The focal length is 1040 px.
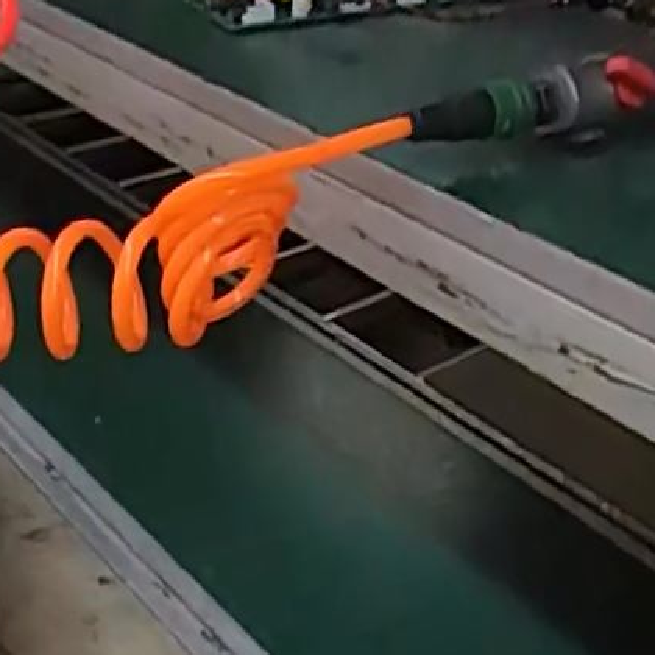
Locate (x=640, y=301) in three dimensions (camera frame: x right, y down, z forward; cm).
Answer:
(11.7, -0.9, 39.4)

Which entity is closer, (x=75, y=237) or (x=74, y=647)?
(x=75, y=237)

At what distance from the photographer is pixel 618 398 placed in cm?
41.8

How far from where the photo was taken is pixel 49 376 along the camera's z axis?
1.029 metres

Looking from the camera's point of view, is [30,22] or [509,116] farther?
[30,22]

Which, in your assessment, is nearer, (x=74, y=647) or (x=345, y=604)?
(x=74, y=647)

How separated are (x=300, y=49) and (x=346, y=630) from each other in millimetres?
459

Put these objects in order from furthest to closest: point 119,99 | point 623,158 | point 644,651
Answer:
point 644,651, point 119,99, point 623,158

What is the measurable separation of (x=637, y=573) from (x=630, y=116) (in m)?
0.570

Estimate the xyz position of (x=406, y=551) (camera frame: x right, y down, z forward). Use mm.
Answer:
(63, 178, 823)

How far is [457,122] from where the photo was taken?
0.461 meters

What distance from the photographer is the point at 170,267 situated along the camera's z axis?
0.427m

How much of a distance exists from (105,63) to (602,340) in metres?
0.371

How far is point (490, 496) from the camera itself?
3.183ft

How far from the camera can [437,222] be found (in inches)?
18.35

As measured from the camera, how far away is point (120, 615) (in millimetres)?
773

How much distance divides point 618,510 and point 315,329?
34.7 centimetres

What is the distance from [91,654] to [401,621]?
25.2 cm

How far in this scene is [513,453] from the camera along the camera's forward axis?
0.944m

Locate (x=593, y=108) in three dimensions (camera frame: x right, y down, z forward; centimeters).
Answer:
(12.1, -10.0, 48.5)

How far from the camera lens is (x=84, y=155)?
5.068 ft

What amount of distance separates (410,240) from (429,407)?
0.521 metres

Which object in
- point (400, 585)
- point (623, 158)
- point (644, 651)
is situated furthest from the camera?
point (644, 651)
